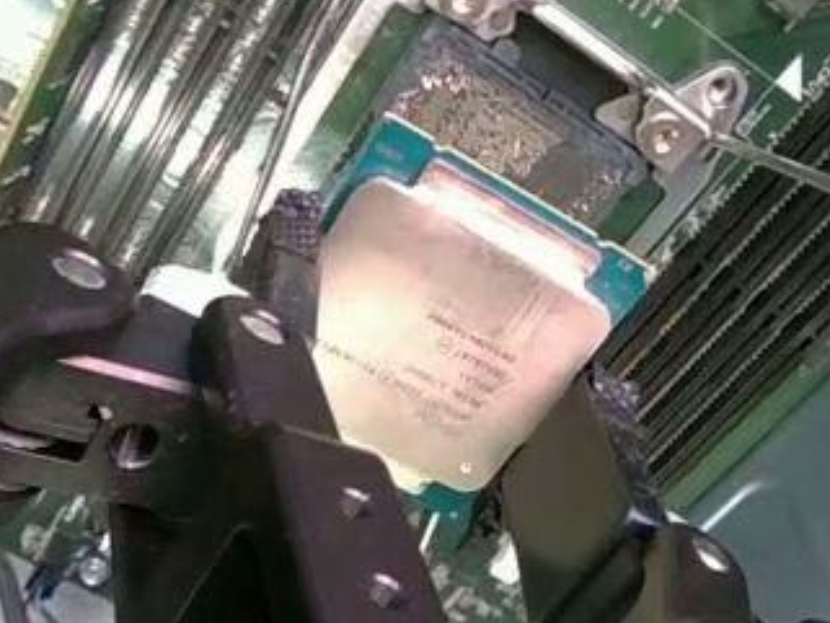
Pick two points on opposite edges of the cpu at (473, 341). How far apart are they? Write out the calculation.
Real size ≈ 4.1 cm
Opposite edges: (319, 244), (557, 394)
Apparent size = sqrt((557 - 319)^2 + (394 - 244)^2) = 281 px
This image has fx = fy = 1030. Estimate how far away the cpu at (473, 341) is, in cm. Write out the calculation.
Distance from the camera = focal length * real size / apparent size = 1030 * 4.1 / 281 = 15.0 cm
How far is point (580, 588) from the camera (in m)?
0.13
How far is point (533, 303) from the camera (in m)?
0.14
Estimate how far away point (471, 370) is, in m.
0.15
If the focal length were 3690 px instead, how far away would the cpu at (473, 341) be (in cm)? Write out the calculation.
Distance from the camera = focal length * real size / apparent size = 3690 * 4.1 / 281 = 53.8 cm
